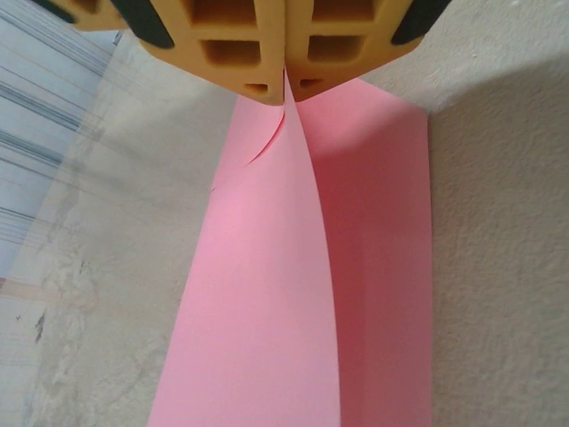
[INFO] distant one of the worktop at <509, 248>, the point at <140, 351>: point at <140, 351>
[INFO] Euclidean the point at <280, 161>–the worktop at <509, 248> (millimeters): 84
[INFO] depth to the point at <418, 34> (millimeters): 61
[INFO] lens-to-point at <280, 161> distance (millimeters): 131
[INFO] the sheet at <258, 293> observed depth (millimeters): 113
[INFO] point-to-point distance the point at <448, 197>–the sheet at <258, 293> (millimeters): 64
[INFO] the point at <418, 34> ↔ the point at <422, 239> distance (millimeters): 42
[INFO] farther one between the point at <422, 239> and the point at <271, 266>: point at <271, 266>
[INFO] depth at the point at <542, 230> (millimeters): 63
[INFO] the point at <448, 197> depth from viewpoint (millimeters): 78
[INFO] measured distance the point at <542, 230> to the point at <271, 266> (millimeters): 73
